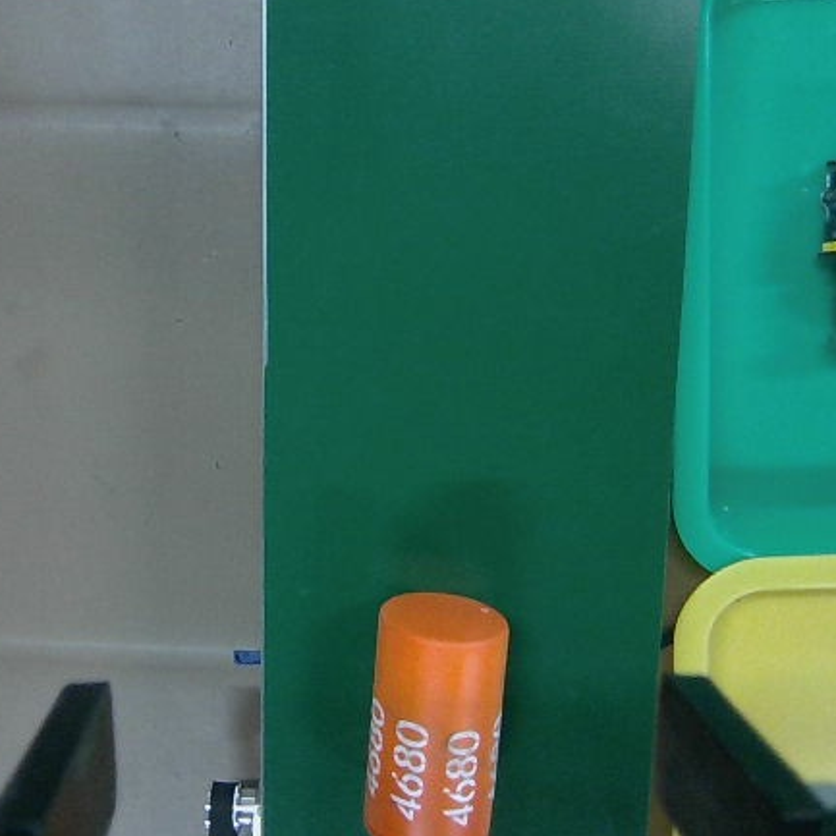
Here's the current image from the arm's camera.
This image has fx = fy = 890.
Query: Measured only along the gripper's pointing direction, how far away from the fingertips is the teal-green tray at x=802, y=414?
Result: 227 mm
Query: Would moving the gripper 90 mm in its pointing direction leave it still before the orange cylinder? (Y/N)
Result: Y
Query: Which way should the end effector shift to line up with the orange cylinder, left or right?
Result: right
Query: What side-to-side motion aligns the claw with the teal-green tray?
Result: right 198 mm
